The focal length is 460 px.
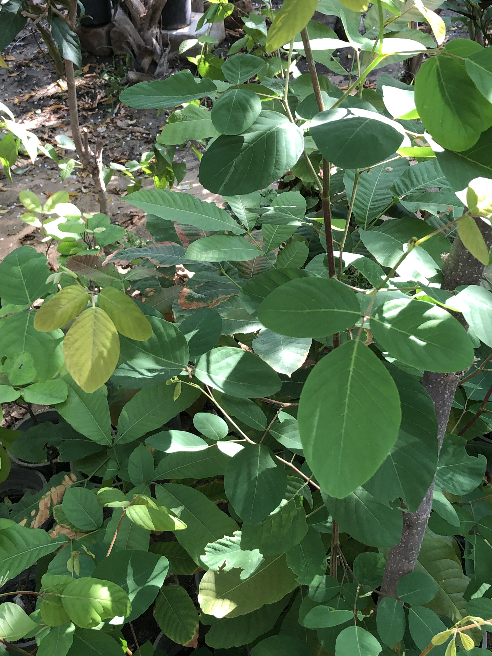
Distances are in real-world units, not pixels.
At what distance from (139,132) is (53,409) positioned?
3.81 m

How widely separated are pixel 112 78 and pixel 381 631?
5.82 meters

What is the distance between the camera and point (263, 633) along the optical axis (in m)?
1.02

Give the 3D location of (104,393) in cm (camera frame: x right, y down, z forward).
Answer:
(-30, 14, 99)

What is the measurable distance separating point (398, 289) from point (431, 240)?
0.23 metres

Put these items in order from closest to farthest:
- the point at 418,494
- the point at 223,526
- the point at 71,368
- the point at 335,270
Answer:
the point at 71,368, the point at 418,494, the point at 335,270, the point at 223,526

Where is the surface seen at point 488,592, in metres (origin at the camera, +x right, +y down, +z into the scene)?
(0.47, 0.51, 0.89)

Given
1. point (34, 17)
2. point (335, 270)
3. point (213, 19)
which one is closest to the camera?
point (335, 270)

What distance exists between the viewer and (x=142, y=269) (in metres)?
1.25

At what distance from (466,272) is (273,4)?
7.34 meters

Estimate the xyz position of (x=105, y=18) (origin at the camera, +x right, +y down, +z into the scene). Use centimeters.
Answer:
(-164, -362, 541)

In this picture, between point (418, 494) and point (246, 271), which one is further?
point (246, 271)

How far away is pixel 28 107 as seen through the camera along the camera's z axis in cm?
513

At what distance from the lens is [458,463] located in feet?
2.81

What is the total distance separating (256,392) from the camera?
64 centimetres

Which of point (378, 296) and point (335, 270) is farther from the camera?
point (335, 270)

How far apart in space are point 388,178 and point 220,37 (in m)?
5.78

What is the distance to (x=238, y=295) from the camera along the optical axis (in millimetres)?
904

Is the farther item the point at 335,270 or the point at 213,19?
the point at 213,19

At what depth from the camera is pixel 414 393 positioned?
550 mm

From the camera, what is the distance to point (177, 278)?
1808mm

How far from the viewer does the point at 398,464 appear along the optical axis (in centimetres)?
55

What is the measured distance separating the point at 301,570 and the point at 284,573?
0.50 feet
